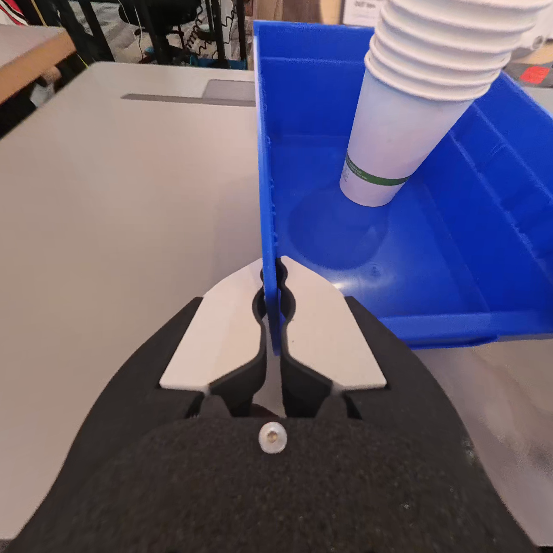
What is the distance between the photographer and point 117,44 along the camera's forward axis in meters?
2.626

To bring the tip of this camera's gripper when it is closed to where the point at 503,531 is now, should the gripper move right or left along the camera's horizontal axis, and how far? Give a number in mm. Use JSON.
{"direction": "right", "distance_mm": 41}

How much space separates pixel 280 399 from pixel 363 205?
0.689 ft

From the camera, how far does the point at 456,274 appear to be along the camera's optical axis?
0.218 m

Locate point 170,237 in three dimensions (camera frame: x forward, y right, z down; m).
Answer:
(0.268, -0.122, -0.045)

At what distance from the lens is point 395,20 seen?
137 millimetres

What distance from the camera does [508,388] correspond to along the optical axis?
0.195m

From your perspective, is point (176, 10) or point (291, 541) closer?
point (291, 541)

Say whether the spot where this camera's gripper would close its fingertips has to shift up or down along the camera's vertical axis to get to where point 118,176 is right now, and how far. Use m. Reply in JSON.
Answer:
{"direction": "up", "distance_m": 0.128}

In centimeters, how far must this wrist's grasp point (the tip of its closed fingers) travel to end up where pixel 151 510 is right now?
11.7

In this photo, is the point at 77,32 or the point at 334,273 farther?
the point at 77,32

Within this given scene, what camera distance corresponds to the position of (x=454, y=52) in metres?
0.132

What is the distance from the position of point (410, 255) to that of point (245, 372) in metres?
0.217

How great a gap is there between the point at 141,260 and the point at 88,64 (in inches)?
51.41

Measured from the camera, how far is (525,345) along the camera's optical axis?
0.215 metres

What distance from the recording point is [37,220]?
0.274 metres

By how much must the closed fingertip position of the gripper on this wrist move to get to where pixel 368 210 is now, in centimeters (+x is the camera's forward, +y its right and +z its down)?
(10.7, 10.0, -6.1)

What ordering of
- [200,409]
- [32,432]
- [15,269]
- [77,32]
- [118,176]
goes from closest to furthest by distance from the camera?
1. [200,409]
2. [32,432]
3. [15,269]
4. [118,176]
5. [77,32]

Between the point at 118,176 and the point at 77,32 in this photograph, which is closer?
the point at 118,176

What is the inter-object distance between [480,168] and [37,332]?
0.423 metres

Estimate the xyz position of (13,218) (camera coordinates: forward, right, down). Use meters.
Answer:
(0.274, -0.310, -0.069)

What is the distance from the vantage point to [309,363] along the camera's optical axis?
0.226 ft

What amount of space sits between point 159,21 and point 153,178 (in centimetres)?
258.5

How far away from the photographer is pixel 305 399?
0.237 ft

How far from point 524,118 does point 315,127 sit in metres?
0.195

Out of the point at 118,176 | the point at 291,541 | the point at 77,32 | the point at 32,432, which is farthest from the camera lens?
the point at 77,32

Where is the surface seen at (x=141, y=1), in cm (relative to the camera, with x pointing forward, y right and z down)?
(86.5, -50.4, -102.8)
